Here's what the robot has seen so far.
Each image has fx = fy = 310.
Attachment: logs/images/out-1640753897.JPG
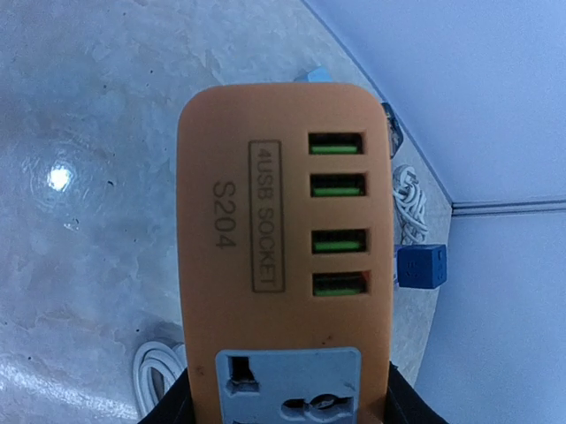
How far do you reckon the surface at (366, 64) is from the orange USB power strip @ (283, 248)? The 3D distance between the surface at (366, 64) and the orange USB power strip @ (283, 248) comes to 52.2 centimetres.
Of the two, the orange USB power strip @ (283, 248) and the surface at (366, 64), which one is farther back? In this photo, of the orange USB power strip @ (283, 248) and the surface at (366, 64), the more distant one is the surface at (366, 64).
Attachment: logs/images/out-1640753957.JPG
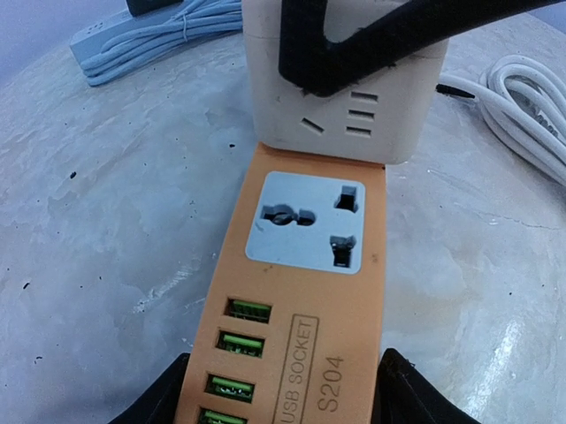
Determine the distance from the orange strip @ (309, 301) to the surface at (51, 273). distance from the orange strip @ (309, 301) to the surface at (51, 273) is roughly 12.9 centimetres
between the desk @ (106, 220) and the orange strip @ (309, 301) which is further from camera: Between the desk @ (106, 220) and the orange strip @ (309, 301), the object deeper in the scene is the desk.
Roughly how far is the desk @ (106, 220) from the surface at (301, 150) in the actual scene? The straight-line distance between the desk @ (106, 220) and the surface at (301, 150) is 10.2 centimetres.
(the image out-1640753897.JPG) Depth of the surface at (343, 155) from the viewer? From where the picture was taken, the surface at (343, 155) is about 6.6 centimetres away.
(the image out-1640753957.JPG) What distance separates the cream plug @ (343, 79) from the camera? In camera coordinates, the cream plug @ (343, 79) has a depth of 7.4 centimetres.
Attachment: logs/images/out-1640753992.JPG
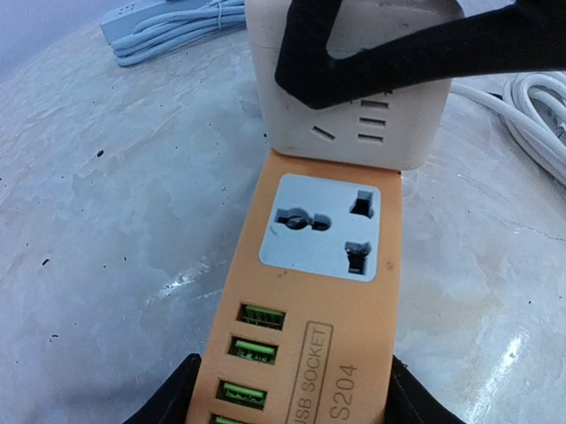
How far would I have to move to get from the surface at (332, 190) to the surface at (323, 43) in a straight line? The distance from the surface at (332, 190) to the surface at (323, 43) is 4.7 centimetres.
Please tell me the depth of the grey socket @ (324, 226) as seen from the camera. Looking through the camera, the grey socket @ (324, 226) is about 9.7 centimetres away.
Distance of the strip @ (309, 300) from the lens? In this image, the depth of the strip @ (309, 300) is roughly 8.1 centimetres.
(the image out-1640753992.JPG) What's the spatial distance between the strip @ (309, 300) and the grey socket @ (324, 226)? The Euclidean distance from the strip @ (309, 300) to the grey socket @ (324, 226) measures 2.5 centimetres.
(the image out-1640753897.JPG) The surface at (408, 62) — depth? From the lens, the surface at (408, 62) is about 45.2 centimetres away.
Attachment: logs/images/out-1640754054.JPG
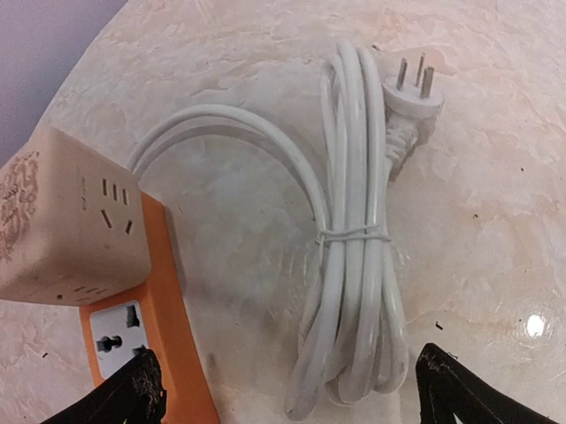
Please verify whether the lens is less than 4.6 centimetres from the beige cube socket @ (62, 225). no
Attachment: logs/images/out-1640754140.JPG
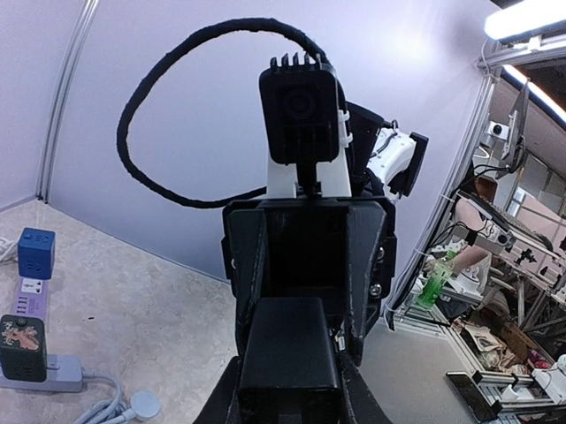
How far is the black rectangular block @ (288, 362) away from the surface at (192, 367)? The direct distance between the black rectangular block @ (288, 362) and the surface at (192, 367) works out to 41.9 centimetres.
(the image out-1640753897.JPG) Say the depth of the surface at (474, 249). The image puts the surface at (474, 249) at a depth of 71.2 centimetres.
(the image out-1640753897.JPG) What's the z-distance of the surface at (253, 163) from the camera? The image puts the surface at (253, 163) at a depth of 6.5 centimetres.
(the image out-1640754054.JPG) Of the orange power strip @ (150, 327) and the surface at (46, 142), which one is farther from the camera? Of the surface at (46, 142) and the orange power strip @ (150, 327), the camera is farther from the orange power strip @ (150, 327).
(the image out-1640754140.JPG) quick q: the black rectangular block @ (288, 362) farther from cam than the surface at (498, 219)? no
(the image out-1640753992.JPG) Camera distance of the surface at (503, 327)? The camera is separated from the surface at (503, 327) by 9.9 centimetres.
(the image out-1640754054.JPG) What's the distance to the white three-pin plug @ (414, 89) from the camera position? The image puts the white three-pin plug @ (414, 89) at a depth of 14.4 centimetres.
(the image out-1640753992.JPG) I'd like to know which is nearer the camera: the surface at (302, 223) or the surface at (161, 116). In the comparison between the surface at (302, 223) and the surface at (161, 116), the closer to the camera is the surface at (302, 223).
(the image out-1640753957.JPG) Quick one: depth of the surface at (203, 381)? The z-distance from the camera to the surface at (203, 381) is 7.1 centimetres.
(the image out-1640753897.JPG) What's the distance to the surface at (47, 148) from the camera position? From where the picture was taken, the surface at (47, 148) is about 18.6 centimetres away.
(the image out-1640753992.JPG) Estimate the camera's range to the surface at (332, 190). The distance from the camera to the surface at (332, 190) is 10.0 centimetres.
